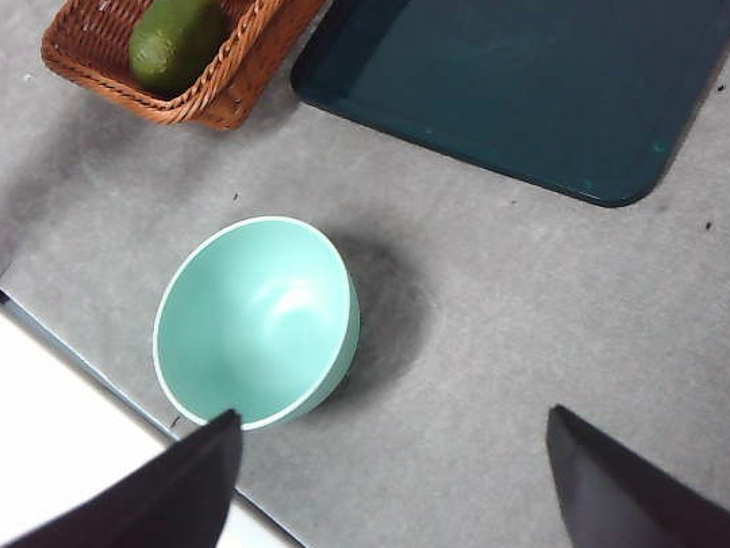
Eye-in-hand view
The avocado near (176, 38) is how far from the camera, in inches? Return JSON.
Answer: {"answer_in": 17.7}
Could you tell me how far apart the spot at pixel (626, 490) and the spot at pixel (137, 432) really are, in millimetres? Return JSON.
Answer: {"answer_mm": 367}
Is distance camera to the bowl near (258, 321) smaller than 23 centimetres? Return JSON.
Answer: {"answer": false}
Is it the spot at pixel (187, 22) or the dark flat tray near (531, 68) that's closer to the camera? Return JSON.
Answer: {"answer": "dark flat tray near (531, 68)"}
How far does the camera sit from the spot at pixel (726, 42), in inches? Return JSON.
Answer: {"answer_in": 13.2}
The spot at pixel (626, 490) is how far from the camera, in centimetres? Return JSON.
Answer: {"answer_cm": 8.5}
